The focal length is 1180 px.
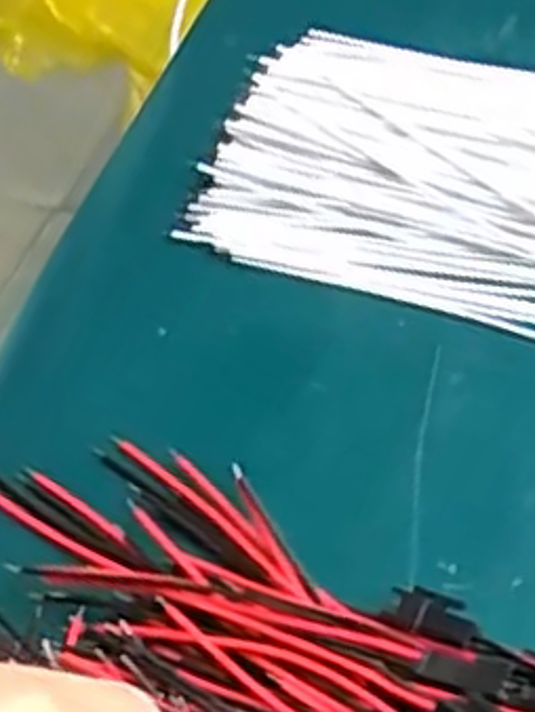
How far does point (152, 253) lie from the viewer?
308 mm

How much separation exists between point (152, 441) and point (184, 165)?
0.262ft

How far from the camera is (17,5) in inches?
31.51

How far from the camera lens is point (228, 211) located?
30.6 cm

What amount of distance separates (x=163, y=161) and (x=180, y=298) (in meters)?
0.039

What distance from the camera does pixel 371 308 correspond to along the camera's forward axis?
288 millimetres

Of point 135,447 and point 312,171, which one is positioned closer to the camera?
point 135,447

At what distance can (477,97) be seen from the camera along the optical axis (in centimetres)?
31.3

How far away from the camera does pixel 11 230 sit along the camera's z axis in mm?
1412

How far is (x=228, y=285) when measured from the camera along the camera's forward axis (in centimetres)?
29.8

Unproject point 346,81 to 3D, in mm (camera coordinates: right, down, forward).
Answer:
(21, -71, 320)

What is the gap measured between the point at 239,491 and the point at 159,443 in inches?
0.96

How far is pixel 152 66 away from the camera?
771mm

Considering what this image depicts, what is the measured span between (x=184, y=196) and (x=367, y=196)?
0.154 ft

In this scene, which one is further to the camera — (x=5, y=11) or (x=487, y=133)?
(x=5, y=11)

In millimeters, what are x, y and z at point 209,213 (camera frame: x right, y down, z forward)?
(-14, -35, 307)

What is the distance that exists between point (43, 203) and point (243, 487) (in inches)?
46.55

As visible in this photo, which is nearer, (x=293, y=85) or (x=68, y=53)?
(x=293, y=85)

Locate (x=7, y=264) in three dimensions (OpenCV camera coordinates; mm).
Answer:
(-305, -104, 1431)

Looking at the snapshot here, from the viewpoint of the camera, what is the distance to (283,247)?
0.980 ft

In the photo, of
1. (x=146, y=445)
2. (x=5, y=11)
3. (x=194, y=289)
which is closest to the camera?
(x=146, y=445)

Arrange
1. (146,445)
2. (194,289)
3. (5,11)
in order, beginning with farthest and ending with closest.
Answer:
(5,11) → (194,289) → (146,445)

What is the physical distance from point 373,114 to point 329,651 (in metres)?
0.150
